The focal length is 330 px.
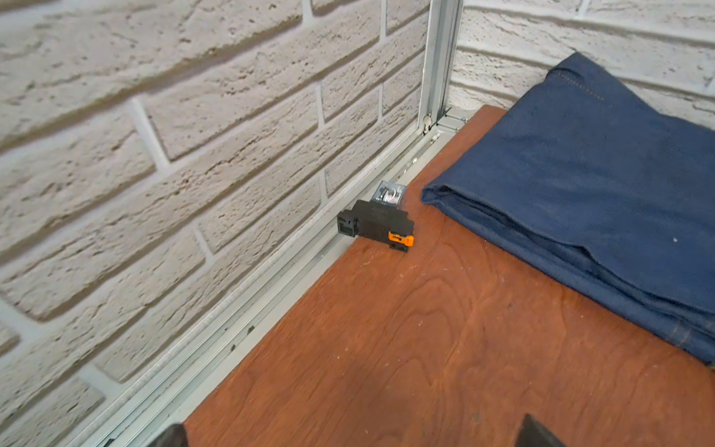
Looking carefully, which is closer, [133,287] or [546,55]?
[133,287]

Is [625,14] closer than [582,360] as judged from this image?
No

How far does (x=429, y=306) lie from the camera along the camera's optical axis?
0.913 feet

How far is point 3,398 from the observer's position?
0.657 ft

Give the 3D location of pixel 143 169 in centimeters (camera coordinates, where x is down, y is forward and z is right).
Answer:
(-3.3, 22.2, -14.2)

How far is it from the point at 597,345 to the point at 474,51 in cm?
39.2

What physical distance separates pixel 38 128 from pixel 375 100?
13.13 inches

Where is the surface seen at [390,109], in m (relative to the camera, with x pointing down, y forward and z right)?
(-0.145, 0.472, 0.045)

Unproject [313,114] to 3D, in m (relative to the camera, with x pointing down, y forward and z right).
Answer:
(-0.101, 0.342, -0.045)

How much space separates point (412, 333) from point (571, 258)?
15.1 cm

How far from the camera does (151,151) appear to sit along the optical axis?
22.2 cm

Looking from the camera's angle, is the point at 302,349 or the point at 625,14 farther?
the point at 625,14

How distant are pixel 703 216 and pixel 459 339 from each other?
9.98 inches

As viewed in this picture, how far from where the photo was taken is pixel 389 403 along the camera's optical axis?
0.224 metres

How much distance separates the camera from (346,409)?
0.729 ft

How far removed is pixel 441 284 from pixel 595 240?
140 millimetres

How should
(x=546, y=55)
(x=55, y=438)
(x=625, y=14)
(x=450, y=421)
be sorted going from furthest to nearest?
1. (x=546, y=55)
2. (x=625, y=14)
3. (x=55, y=438)
4. (x=450, y=421)

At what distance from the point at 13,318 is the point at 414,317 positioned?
0.261 metres

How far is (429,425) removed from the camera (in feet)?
0.703

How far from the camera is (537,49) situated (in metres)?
0.445

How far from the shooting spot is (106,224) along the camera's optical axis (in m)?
0.215

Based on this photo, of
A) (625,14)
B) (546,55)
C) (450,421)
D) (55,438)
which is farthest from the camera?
(546,55)

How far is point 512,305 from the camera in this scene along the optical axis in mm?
277
